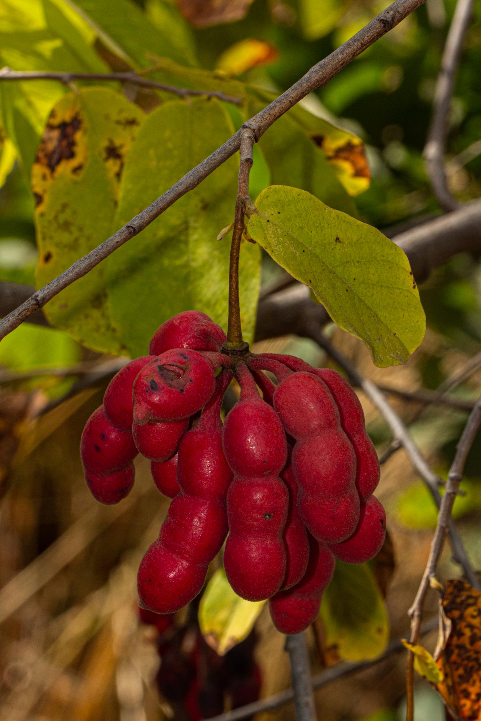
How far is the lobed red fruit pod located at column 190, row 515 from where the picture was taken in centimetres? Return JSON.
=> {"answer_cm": 17.4}
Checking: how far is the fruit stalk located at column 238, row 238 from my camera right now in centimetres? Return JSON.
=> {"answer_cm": 17.3}
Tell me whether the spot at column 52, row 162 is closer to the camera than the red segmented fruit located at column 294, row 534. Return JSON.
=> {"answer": false}
